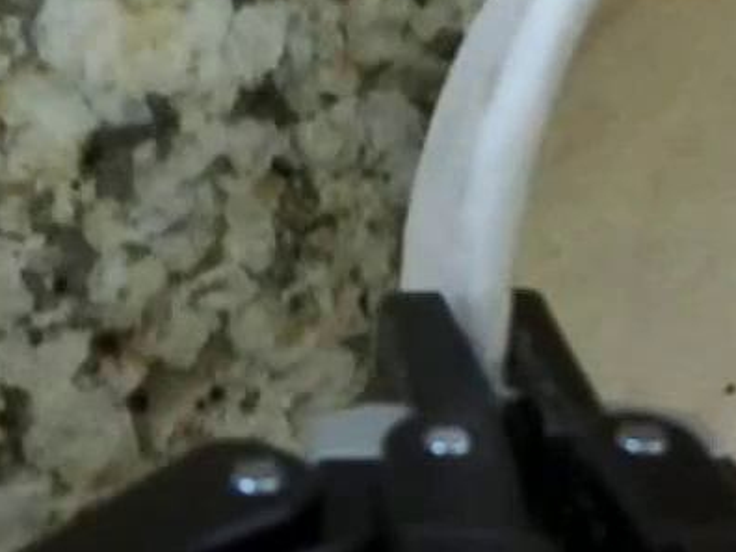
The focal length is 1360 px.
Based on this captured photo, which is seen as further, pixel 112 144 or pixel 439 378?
pixel 112 144

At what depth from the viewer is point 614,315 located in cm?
26.1

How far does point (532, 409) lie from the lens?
0.496 feet

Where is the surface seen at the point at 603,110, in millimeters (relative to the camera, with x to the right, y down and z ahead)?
(41, -29, 246)

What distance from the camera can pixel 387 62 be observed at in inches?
10.72

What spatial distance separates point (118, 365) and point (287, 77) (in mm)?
66

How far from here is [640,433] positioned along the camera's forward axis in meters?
0.134

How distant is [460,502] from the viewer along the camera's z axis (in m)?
0.121

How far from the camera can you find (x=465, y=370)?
14.8 centimetres

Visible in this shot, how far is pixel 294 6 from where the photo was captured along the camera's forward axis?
0.259 meters

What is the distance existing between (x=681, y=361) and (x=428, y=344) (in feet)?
0.417

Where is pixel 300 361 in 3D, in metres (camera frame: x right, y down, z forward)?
(-0.015, 0.018, 0.288)

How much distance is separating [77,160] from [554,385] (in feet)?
0.427

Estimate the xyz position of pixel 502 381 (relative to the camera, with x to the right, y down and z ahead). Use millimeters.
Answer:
(16, 13, 165)

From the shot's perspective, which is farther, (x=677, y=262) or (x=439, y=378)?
(x=677, y=262)

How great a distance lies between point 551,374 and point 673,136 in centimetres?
11.7

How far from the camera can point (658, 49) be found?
24.8 centimetres

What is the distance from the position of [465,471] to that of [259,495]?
20mm

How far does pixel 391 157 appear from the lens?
11.02 inches

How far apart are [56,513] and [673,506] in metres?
0.179
